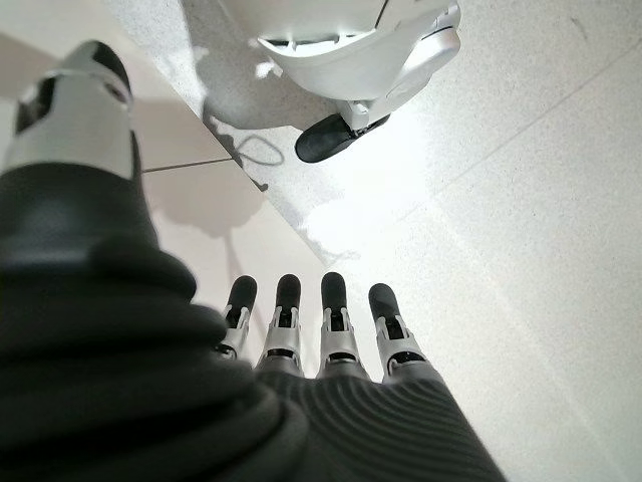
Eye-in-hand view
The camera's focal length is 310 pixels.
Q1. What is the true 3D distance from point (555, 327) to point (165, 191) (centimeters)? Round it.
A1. 79 cm

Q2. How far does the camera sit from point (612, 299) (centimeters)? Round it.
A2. 65 cm

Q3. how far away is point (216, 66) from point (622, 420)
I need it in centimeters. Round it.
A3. 109 cm

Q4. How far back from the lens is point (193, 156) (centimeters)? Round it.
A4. 38 cm

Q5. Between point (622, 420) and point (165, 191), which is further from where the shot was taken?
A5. Point (622, 420)

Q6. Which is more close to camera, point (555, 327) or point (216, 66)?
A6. Point (216, 66)

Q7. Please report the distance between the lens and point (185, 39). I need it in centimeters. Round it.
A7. 53 cm

